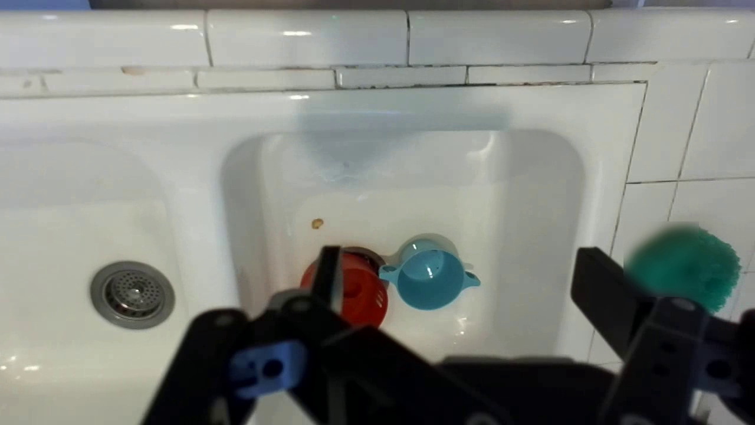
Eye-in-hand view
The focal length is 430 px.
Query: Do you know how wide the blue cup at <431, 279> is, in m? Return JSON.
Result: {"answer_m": 0.102}
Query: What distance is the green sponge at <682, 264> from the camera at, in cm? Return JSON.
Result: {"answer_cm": 41.7}
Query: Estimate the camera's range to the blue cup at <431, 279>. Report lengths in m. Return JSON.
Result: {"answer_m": 0.659}
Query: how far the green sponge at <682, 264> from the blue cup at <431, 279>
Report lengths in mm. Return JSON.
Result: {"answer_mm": 326}
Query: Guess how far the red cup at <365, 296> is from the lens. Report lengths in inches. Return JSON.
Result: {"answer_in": 25.6}
